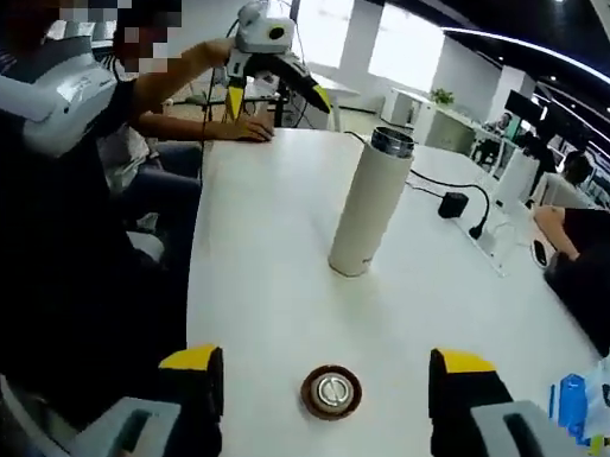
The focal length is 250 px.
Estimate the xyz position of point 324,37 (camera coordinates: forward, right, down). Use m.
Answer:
(3.483, 0.269, -3.398)

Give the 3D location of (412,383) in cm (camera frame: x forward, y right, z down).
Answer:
(24.3, 12.9, 19.1)

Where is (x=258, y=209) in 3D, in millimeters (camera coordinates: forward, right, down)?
(459, -87, -36)

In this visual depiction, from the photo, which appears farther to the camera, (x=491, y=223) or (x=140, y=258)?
(x=491, y=223)

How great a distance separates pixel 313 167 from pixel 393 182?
1.224 ft

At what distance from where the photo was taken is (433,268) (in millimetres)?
405

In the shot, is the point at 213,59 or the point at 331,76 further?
the point at 331,76

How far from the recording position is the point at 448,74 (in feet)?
13.518

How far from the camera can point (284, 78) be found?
0.343 m

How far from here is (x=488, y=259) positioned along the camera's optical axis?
44.6cm

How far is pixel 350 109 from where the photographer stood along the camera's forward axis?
177.71 inches

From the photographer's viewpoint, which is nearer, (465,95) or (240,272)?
(240,272)

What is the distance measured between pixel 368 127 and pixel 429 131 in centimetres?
98.2

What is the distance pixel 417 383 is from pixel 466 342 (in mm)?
117

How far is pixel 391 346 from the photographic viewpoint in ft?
0.929

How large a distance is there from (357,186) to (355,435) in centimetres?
29.0

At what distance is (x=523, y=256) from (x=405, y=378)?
53.0 centimetres

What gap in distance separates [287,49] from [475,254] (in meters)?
0.538

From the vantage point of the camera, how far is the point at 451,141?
3.430m

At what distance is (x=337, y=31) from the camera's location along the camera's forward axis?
3.442 m

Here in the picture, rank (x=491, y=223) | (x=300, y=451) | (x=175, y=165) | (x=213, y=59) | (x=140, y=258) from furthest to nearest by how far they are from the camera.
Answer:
(x=175, y=165), (x=491, y=223), (x=140, y=258), (x=213, y=59), (x=300, y=451)

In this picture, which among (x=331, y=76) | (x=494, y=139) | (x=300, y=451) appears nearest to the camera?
(x=300, y=451)

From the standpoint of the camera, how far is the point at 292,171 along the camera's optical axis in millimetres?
595
